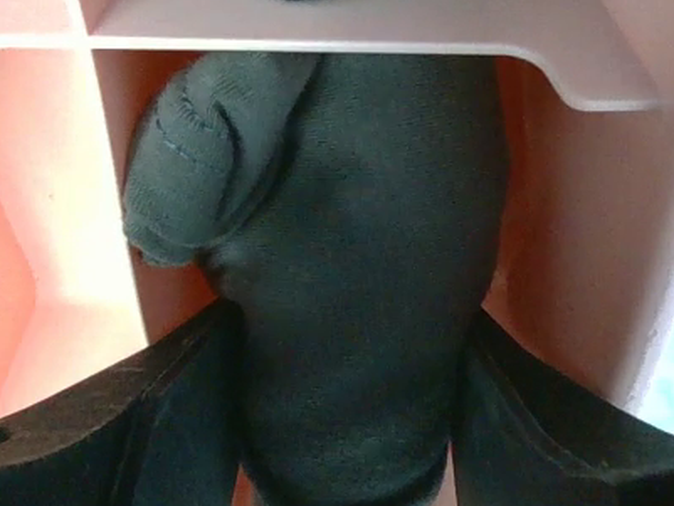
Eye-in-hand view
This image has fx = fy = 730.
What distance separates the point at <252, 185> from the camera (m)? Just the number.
0.097
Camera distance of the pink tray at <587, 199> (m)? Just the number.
0.098
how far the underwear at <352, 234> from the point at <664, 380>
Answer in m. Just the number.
0.167
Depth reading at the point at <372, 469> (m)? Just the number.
0.122
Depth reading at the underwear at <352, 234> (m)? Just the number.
0.102
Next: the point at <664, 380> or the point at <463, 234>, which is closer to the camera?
point at <463, 234>
